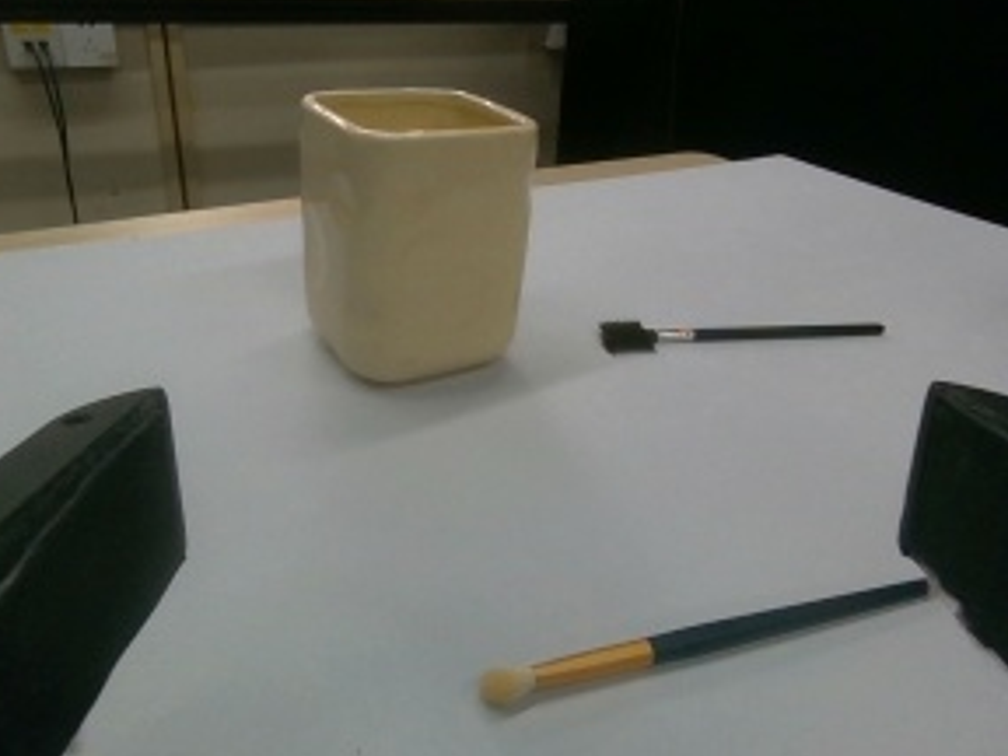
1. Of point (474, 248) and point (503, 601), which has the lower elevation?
Point (503, 601).
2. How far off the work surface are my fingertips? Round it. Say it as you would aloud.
Eleven centimetres.
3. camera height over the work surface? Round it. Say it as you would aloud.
Eighteen centimetres.
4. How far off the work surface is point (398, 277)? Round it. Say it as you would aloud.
Six centimetres.
